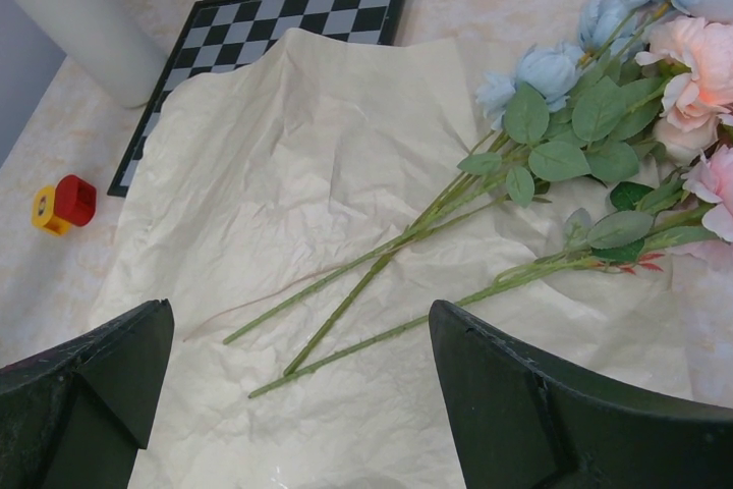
What's the horizontal offset of the flowers from the tool tip in this view?
A: right by 7.8 in B: left by 7.8 in
Answer:
A
How far forward is the flowers, measured from the fingertips along where the gripper points?
A: 7.6 in B: 15.7 in
Answer:
A
